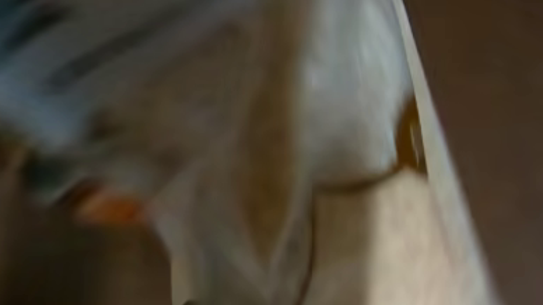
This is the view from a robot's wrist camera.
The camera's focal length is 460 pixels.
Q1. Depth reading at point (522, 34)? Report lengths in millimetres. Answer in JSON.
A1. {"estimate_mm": 181}

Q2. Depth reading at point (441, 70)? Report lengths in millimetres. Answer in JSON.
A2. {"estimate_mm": 193}

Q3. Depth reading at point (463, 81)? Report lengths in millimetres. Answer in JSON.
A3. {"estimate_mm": 190}

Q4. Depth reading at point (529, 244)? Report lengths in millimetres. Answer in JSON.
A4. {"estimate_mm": 180}

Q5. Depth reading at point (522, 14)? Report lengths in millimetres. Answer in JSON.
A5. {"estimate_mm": 181}

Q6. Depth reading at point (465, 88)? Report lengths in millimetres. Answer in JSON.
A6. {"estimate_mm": 189}

